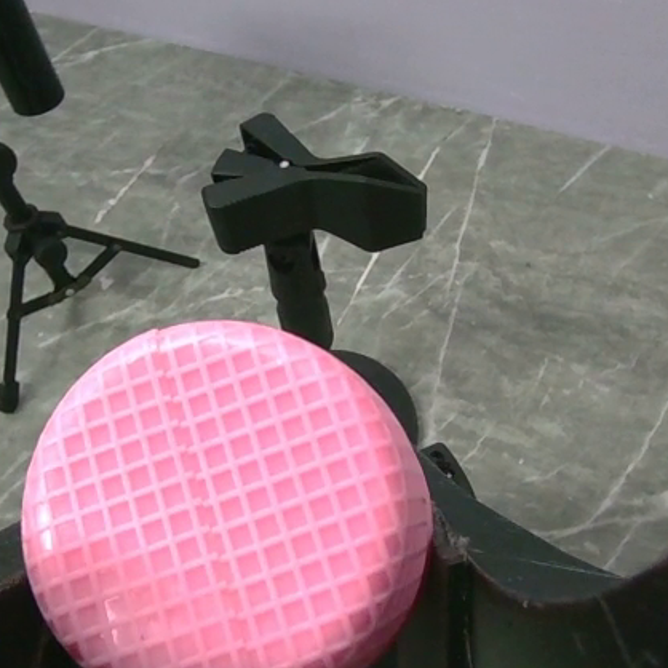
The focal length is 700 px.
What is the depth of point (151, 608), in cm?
7.9
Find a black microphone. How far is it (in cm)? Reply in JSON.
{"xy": [0, 47], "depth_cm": 40.4}
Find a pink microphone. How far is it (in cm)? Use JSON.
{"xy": [227, 507], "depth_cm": 8.3}
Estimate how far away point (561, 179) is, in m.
0.529
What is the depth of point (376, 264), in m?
0.509
